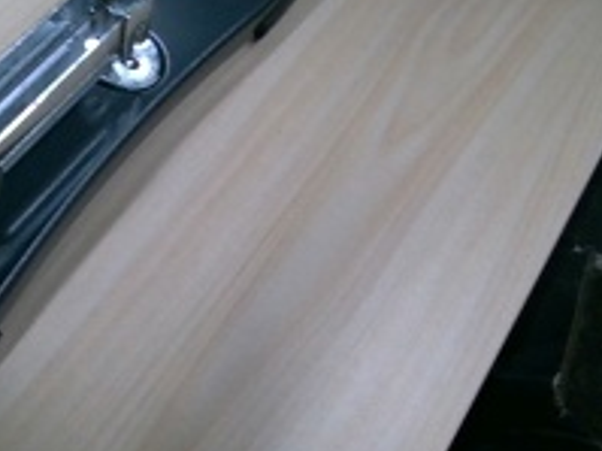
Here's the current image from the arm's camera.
How far is the spot at pixel (310, 416) from where the picture was taken? Roughly is fine. Say it as you would aloud.
Nineteen centimetres

Between the spot at pixel (561, 174) and the spot at pixel (428, 68), how far is it? Roughly is fine. Say it as you would aloud.
Six centimetres

Work out how far the spot at pixel (216, 183) is from the spot at pixel (370, 416). Roughly is fine. Say it as you would aloud.
Eight centimetres

I want to know how far the spot at pixel (428, 68) is from the camera. Roughly is fine. Say it as you would aloud.
Twenty-five centimetres

